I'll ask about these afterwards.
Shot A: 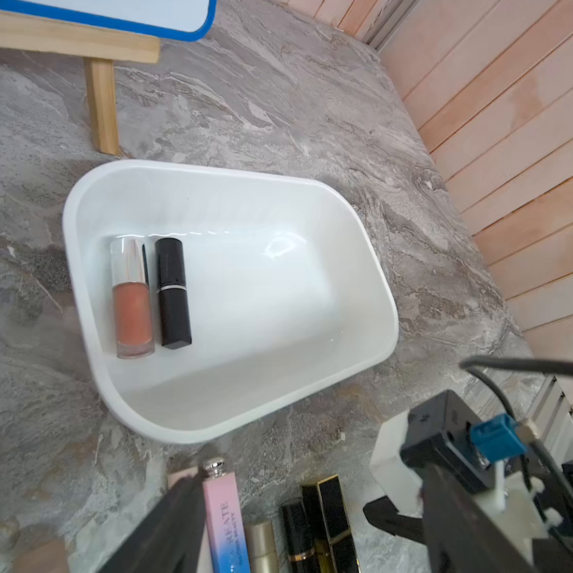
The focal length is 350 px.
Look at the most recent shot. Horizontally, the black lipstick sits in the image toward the left.
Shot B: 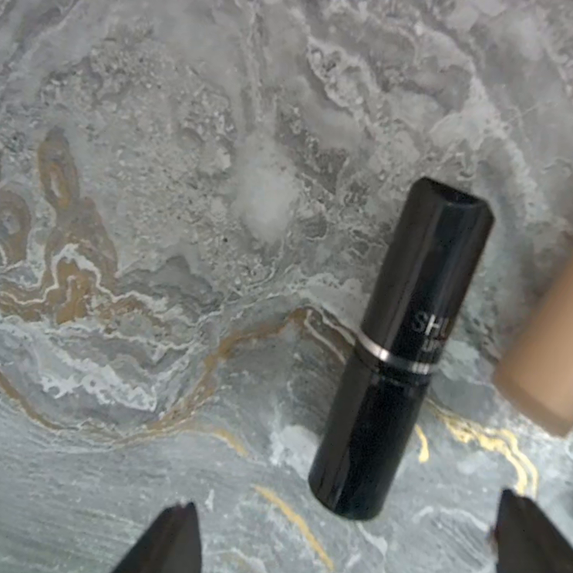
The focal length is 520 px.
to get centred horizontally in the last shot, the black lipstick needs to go left.
